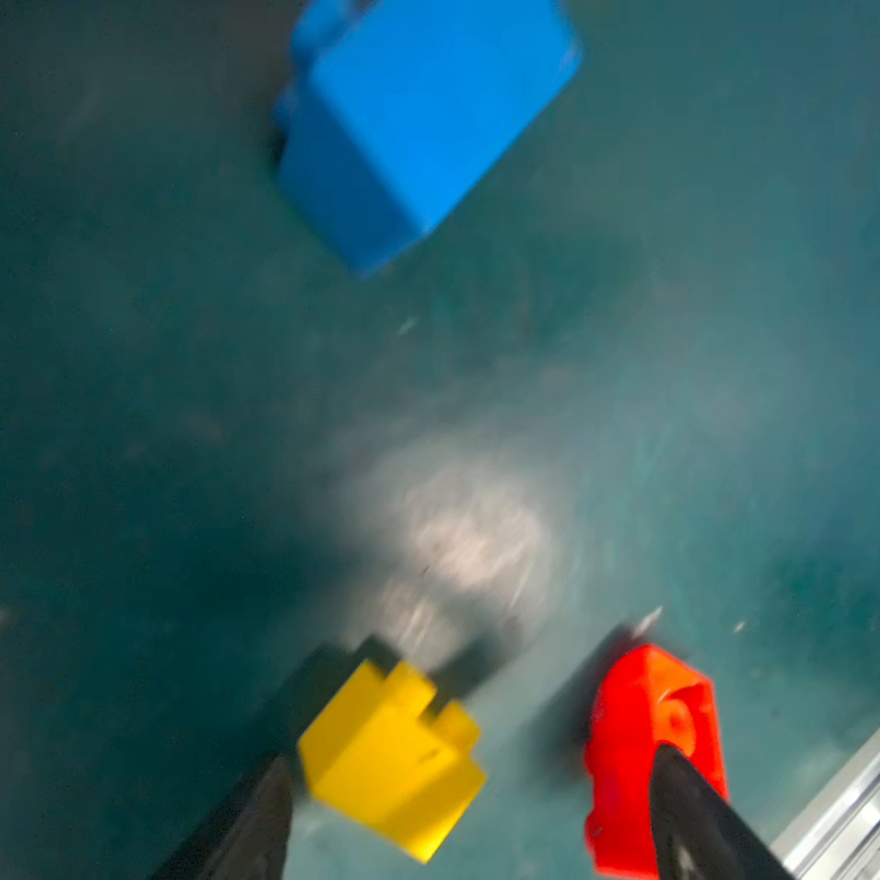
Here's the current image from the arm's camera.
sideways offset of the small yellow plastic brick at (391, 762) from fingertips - 13 millimeters left
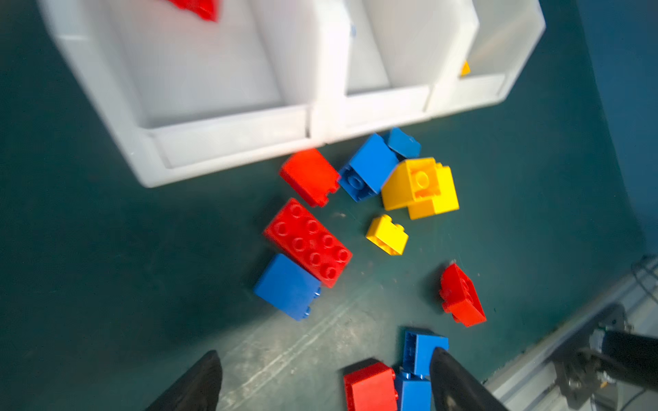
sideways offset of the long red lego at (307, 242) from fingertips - 11 millimeters left
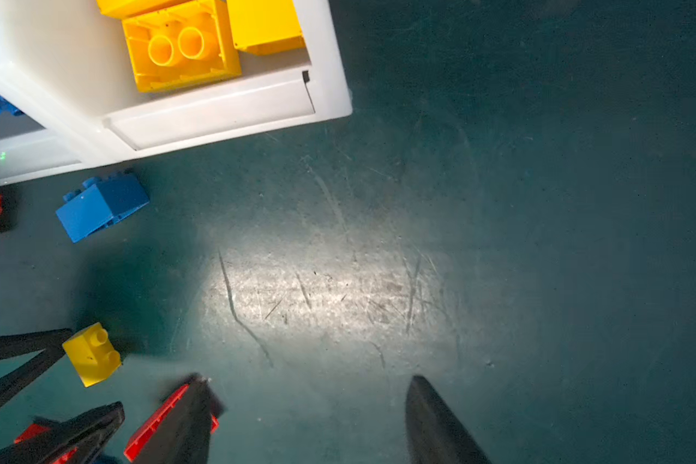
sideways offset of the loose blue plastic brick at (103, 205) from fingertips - 100 millimeters left
